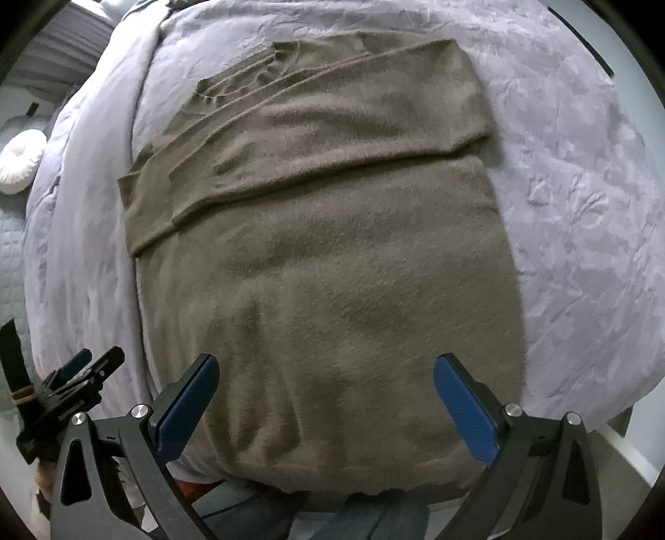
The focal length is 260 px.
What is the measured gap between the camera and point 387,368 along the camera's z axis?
179mm

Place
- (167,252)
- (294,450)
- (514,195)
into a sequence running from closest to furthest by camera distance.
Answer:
(514,195) → (294,450) → (167,252)

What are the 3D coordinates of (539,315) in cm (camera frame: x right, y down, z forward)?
(16.7, 2.8, 14.5)

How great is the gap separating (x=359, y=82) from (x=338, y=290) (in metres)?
0.20

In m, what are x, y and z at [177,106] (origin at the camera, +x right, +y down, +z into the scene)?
(-0.226, -0.265, 0.265)

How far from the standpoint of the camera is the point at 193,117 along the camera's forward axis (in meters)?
0.25

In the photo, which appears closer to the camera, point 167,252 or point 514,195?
point 514,195

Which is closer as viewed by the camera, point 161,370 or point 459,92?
point 459,92

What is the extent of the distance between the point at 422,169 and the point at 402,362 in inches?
6.04

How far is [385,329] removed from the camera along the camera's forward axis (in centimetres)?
18.2

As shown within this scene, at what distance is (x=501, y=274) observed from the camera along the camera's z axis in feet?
0.52

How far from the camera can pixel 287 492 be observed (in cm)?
21.5

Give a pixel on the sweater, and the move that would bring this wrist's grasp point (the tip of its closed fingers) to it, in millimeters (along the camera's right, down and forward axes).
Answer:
[324, 266], offset (-2, -47, 68)

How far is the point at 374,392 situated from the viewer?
0.18m

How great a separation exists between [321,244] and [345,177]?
0.06 metres

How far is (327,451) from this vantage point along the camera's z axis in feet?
0.62

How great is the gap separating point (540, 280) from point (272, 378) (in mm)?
239

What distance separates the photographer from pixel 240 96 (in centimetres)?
23.1

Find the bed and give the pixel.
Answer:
(582, 187)
